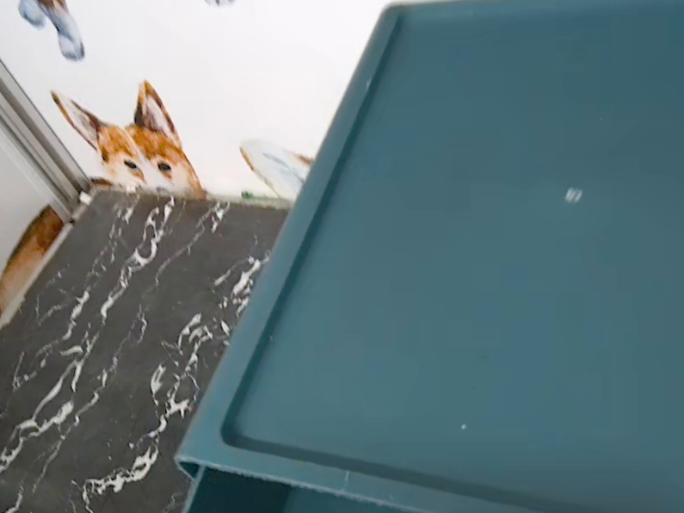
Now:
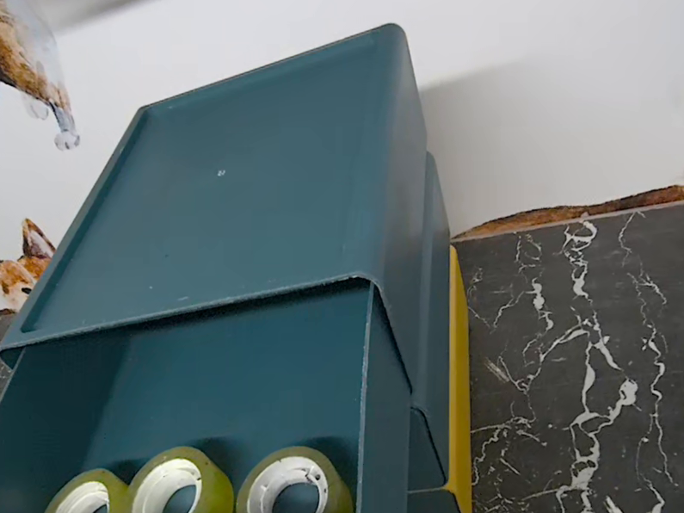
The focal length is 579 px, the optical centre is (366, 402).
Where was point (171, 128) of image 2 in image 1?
[444, 51]
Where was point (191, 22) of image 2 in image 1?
out of view
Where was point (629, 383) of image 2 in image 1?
out of view
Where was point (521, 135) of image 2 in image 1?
out of view
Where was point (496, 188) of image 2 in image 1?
out of view
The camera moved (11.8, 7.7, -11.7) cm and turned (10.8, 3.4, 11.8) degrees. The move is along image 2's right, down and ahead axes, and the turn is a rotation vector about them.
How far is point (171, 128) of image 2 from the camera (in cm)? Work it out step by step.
Match in image 1: (444, 51)
Lens distortion: small, but non-square pixels can throw off triangulation
Depth by eye: about 36.1 cm
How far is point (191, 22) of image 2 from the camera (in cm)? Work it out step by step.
Match in image 1: out of view, so can't triangulate
Depth by eye: about 48.5 cm
